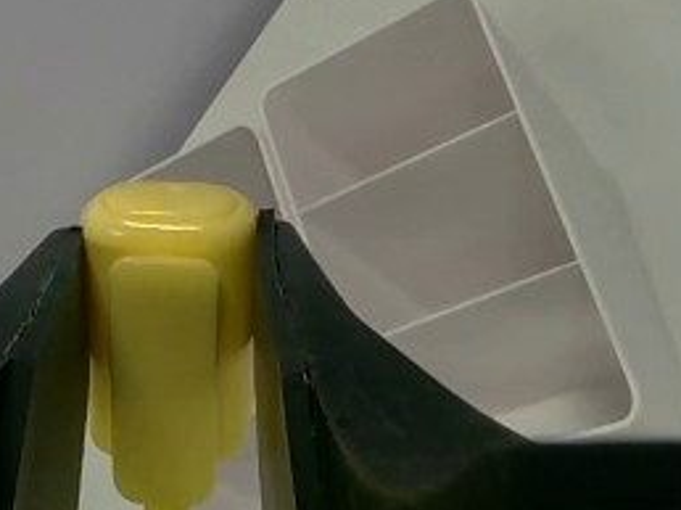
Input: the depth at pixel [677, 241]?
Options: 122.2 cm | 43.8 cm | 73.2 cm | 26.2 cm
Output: 43.8 cm
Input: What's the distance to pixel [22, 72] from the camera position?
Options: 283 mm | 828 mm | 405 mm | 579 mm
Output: 579 mm
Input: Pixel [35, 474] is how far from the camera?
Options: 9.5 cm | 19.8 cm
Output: 9.5 cm
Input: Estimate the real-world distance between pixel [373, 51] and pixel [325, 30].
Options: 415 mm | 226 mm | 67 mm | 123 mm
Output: 226 mm
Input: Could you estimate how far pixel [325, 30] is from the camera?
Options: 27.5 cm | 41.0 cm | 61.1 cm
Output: 61.1 cm
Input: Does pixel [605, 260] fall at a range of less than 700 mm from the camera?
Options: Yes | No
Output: Yes
